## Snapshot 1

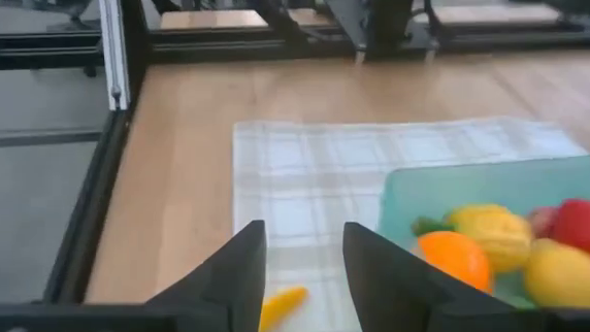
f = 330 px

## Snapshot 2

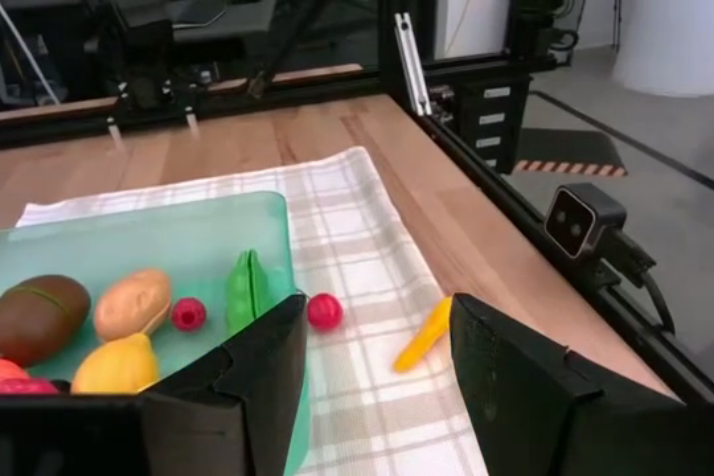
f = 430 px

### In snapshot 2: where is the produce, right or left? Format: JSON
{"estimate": "left"}

